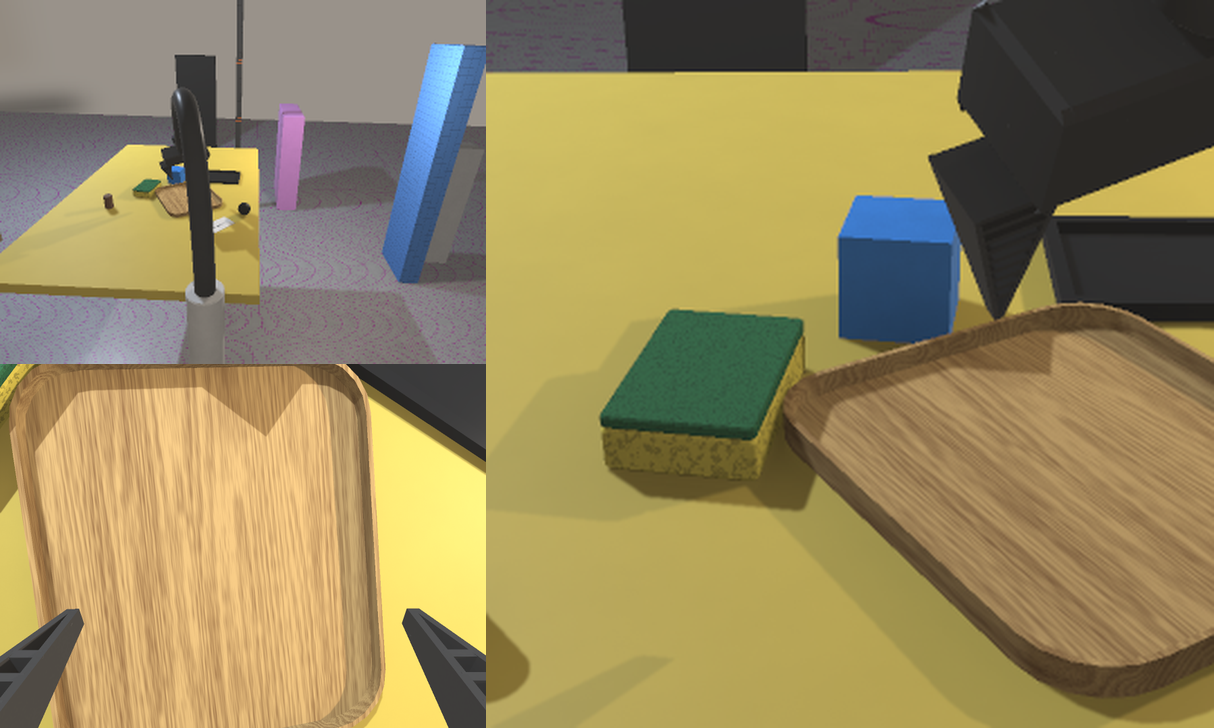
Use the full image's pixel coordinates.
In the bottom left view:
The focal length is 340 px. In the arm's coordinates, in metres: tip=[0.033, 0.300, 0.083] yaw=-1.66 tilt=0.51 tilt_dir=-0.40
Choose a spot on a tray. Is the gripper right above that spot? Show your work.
Tray: pixel (204, 542)
Going straight down, the gripper lands at: (215, 571)
Error right in the picture: about -0.007 m
Error up in the picture: about 0.017 m
Picture right, in the arm's axes = (cos(yaw), sin(yaw)) = (cos(-1.66), sin(-1.66)) = (-0.089, -0.996)
Picture up, in the arm's axes = (-sin(yaw), cos(yaw)) = (0.996, -0.089)
Move = error right * picture right + error up * picture up = -0.007 * (-0.089, -0.996) + 0.017 * (0.996, -0.089) = (0.018, 0.005) m
New position = tip + move = (0.033, 0.300) + (0.018, 0.005) = (0.051, 0.305) m
Distance to move = sqrt(0.018^2 + 0.005^2) = 0.019 m
Lined up (within 0.02 m)? 0.019 < 0.02, so yes
